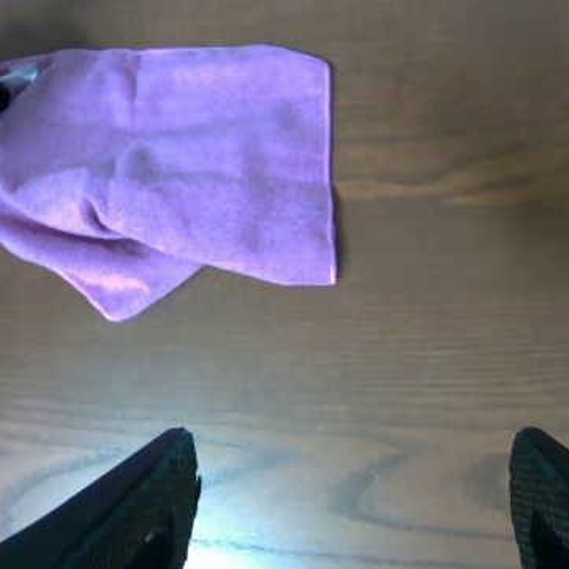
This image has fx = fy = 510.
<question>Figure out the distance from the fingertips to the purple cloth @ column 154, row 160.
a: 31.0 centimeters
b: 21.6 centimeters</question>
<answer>a</answer>
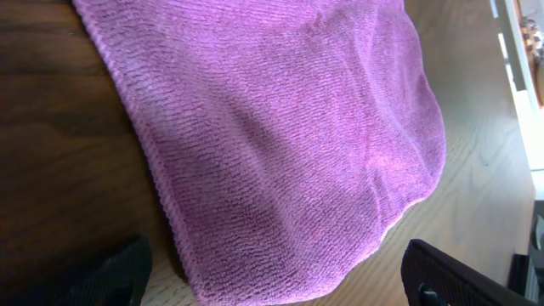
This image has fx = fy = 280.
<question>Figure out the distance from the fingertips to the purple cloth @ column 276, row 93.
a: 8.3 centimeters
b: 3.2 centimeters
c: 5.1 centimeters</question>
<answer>a</answer>
